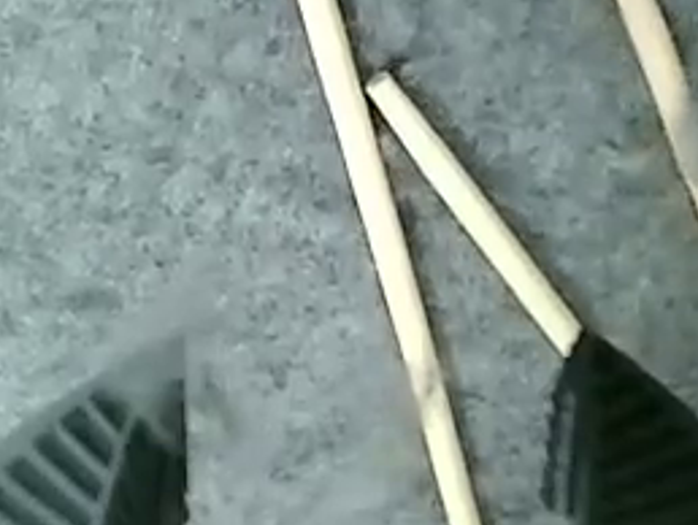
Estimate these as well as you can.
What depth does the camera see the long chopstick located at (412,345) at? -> about 0.207 m
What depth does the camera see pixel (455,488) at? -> about 0.222 m
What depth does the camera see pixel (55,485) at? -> about 0.104 m
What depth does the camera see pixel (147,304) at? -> about 0.205 m
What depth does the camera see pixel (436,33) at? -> about 0.187 m
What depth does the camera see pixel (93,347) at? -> about 0.208 m
